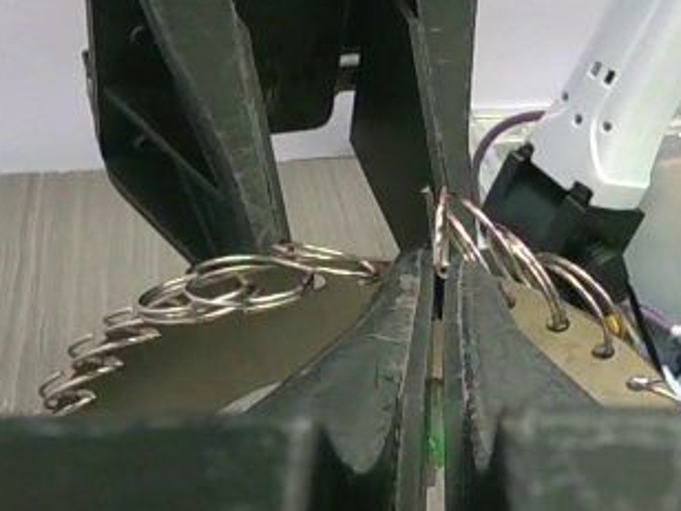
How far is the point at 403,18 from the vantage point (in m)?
0.182

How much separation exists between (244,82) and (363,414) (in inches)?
4.05

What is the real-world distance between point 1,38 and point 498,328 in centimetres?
67.3

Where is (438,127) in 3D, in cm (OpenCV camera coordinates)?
(2.1, -2.7, 18.2)

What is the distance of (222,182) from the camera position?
0.172 meters

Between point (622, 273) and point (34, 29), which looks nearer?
point (622, 273)

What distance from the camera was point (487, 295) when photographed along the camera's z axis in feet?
0.388

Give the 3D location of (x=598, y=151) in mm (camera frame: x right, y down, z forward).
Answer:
(140, -56, 456)

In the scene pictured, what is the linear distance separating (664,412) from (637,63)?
0.435 metres

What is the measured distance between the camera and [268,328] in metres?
0.158

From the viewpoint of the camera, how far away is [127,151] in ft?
0.695

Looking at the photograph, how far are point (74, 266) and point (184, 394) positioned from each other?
0.499 metres

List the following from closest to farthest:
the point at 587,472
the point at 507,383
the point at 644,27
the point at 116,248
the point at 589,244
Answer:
the point at 587,472
the point at 507,383
the point at 644,27
the point at 589,244
the point at 116,248

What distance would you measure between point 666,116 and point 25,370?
0.411 metres

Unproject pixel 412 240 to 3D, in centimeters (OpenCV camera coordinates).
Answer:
(1.7, -0.4, 19.8)

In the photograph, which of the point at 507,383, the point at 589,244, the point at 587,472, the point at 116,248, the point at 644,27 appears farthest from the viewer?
the point at 116,248

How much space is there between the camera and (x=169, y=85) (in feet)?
0.661

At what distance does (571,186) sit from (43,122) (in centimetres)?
46.8

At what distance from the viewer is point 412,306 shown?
0.114 m

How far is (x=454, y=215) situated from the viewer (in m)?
0.179

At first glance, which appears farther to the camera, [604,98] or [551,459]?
[604,98]

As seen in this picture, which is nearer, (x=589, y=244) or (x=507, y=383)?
(x=507, y=383)

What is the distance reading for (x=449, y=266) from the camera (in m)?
0.134
